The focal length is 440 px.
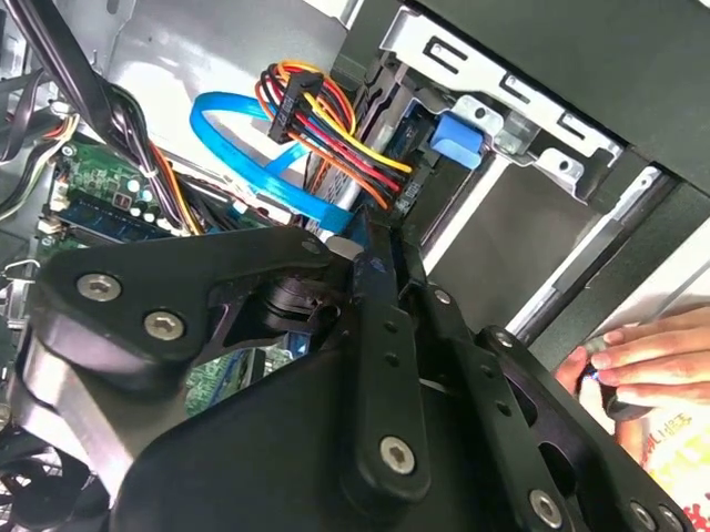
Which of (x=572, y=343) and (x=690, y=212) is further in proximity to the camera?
(x=572, y=343)

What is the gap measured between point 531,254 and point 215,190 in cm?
17.2

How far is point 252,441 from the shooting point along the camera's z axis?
0.206 feet

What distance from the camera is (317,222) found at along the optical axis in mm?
160

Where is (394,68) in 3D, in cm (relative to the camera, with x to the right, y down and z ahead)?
(1.9, -8.8, 19.6)

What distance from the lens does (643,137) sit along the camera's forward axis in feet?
0.423

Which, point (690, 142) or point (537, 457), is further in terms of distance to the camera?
point (690, 142)

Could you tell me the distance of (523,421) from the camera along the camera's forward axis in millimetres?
81

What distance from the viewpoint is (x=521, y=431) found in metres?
0.078

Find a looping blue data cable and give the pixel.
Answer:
[227,150]

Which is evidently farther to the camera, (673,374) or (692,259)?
(692,259)

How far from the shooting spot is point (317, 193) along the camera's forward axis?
8.93 inches

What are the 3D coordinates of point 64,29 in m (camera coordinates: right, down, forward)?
(-0.099, -0.081, 0.149)

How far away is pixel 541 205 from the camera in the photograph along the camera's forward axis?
0.206 m

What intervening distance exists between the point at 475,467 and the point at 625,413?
387mm

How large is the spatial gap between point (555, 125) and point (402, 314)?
0.080m

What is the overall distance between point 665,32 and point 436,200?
0.078m

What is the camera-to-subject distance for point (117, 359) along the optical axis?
0.209 feet
